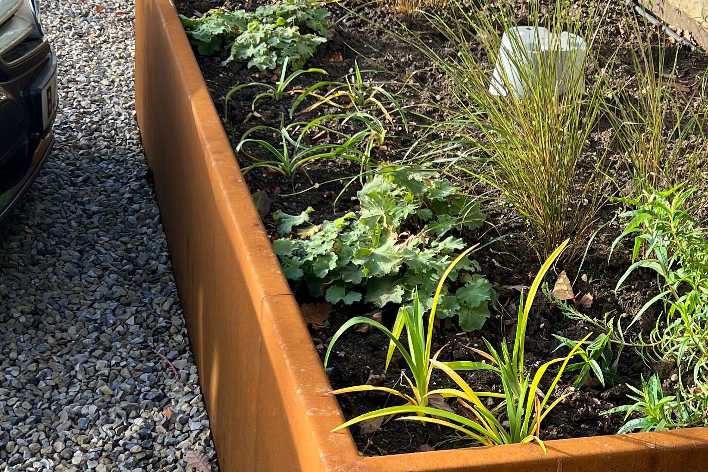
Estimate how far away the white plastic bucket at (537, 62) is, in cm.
331.8
